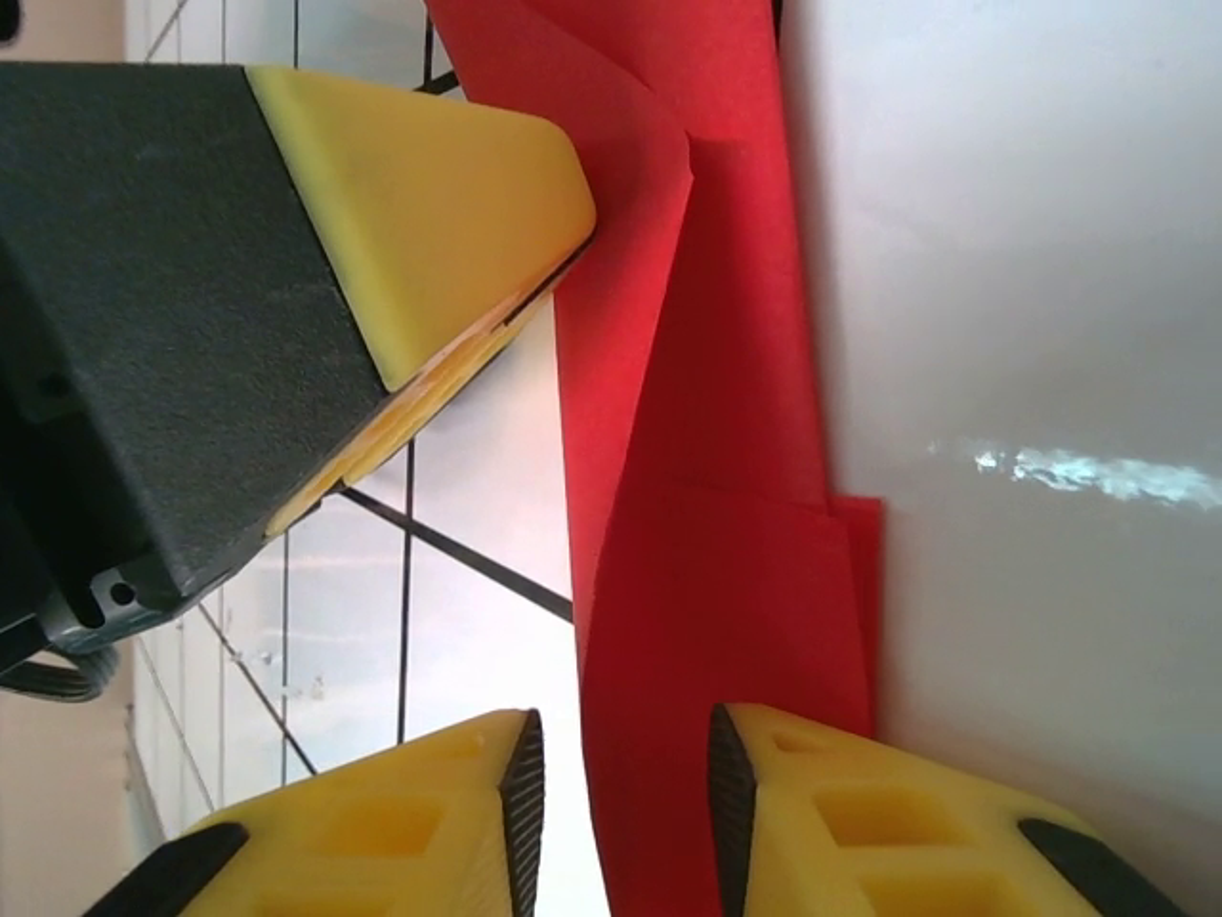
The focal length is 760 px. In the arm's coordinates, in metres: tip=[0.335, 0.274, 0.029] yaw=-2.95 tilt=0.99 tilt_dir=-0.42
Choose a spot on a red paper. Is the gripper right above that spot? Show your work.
Red paper: pixel (722, 577)
Where the gripper would land: (691, 726)
Gap right in the picture ≈ 0.005 m
Gap up in the picture ≈ 0.020 m
Picture right, in the arm's axes = (cos(yaw), sin(yaw)) = (cos(-2.95), sin(-2.95)) = (-0.982, -0.190)
Picture up, in the arm's axes = (-sin(yaw), cos(yaw)) = (0.190, -0.982)
Move = gap right × picture right + gap up × picture up = 0.005 × (-0.982, -0.190) + 0.020 × (0.190, -0.982) = (-0.001, -0.021) m
Goal = tip + move = (0.335, 0.274) + (-0.001, -0.021) = (0.334, 0.253) m
Distance to move = √((-0.001)² + (-0.021)²) = 0.021 m
Lined up (within 0.02 m)? 0.021 ≥ 0.02, so no
